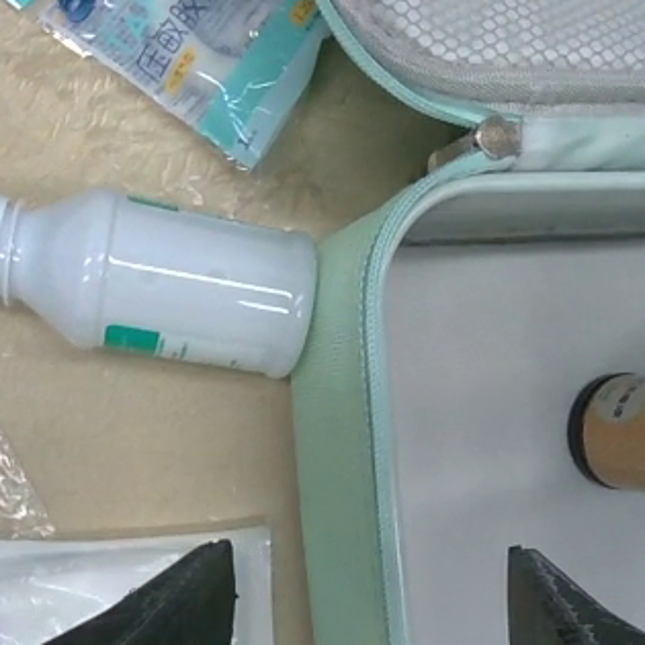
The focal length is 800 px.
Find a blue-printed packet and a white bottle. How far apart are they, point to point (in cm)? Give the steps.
Blue-printed packet: pixel (187, 35), depth ≈ 24.1 cm
White bottle: pixel (134, 281), depth ≈ 21.2 cm
Gap in the image plane ≈ 8.1 cm
Depth gap = 24.1 - 21.2 = 2.9 cm
Distance = √(gap in the image plane² + depth gap²) = √(8.1² + 2.9²) = 8.6 cm
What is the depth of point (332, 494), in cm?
23.4
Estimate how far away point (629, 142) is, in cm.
22.1
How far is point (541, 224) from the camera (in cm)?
27.4
